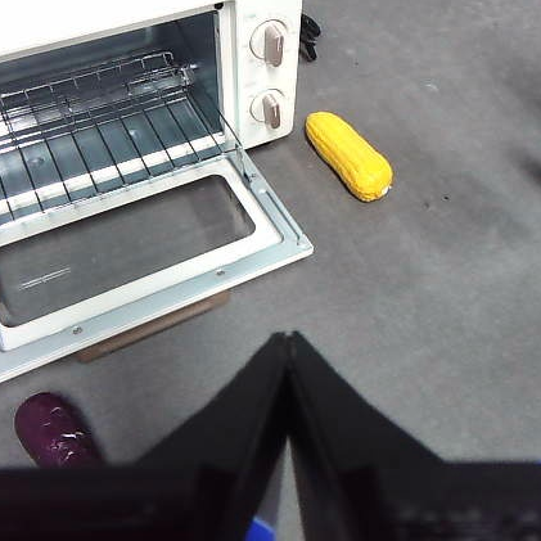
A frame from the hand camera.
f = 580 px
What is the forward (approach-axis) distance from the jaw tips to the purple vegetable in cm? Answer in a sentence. Counting only the direction the gripper points, the purple vegetable is ahead of the jaw tips by 23.7 centimetres.
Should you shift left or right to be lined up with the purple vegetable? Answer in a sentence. To center on the purple vegetable, the arm must translate left.
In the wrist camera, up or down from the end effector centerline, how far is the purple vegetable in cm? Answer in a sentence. The up/down move of the end effector in its own frame that lines it up with the purple vegetable is 20.6 centimetres down.
